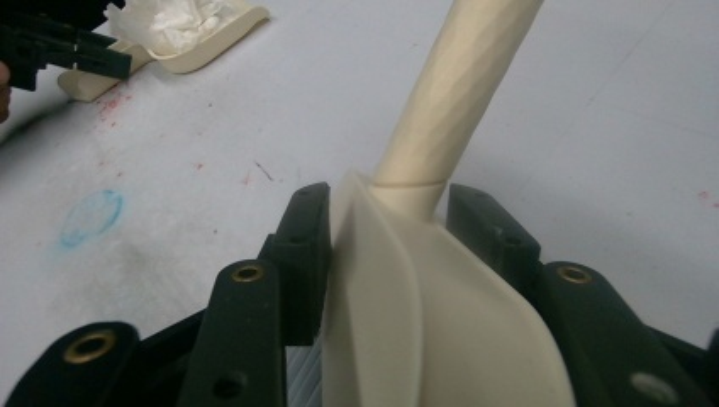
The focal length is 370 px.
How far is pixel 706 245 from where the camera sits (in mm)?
145

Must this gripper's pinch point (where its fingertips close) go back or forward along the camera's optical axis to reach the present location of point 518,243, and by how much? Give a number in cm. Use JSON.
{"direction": "back", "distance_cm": 3.4}

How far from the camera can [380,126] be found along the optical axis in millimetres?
226

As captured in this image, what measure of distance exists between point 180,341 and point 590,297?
73 millimetres

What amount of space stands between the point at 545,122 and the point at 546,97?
0.019 metres

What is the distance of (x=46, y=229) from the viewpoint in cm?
26.3

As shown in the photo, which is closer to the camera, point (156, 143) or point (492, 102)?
point (492, 102)

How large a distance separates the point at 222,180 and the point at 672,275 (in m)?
0.235

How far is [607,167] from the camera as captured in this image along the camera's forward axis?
174 mm

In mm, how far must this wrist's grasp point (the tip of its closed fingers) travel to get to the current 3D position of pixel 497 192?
92

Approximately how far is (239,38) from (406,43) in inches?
6.23

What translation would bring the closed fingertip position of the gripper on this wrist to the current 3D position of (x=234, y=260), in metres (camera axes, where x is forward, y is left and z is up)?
(0.090, 0.077, -0.025)

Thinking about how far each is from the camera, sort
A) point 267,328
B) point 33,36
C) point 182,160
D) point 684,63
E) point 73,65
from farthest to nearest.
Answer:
point 73,65 > point 33,36 > point 182,160 > point 684,63 > point 267,328

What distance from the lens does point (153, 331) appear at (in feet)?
0.631

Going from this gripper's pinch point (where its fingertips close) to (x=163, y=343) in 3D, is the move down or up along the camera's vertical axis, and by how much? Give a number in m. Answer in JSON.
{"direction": "down", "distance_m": 0.018}

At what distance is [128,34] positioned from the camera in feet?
1.033

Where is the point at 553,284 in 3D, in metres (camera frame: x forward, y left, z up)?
(0.068, -0.036, -0.015)

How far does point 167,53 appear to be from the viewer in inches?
12.41

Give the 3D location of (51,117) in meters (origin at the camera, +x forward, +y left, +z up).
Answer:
(0.349, 0.293, 0.082)

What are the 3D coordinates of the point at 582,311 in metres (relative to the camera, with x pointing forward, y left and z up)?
(0.061, -0.037, -0.018)

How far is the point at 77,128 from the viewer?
0.327 meters

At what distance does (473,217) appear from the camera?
3.55 inches

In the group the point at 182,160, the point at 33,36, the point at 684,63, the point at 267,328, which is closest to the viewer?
the point at 267,328

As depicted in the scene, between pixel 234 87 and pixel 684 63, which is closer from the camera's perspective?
pixel 684 63

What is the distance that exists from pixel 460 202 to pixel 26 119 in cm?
45.2

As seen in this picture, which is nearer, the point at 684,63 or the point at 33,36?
the point at 684,63

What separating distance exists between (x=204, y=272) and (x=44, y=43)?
248 mm
